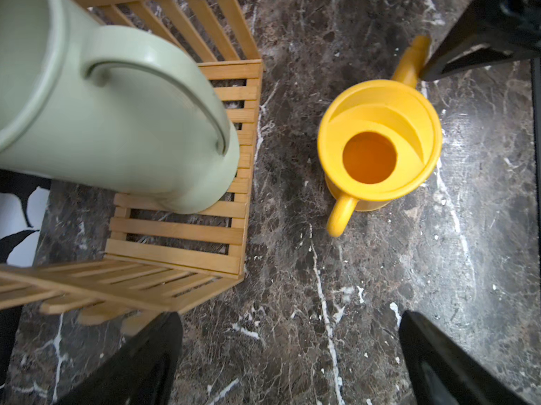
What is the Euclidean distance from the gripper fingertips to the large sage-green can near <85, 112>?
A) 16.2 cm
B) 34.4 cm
A

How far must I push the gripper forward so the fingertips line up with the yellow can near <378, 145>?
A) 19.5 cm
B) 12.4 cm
B

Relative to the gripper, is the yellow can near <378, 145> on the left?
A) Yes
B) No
B

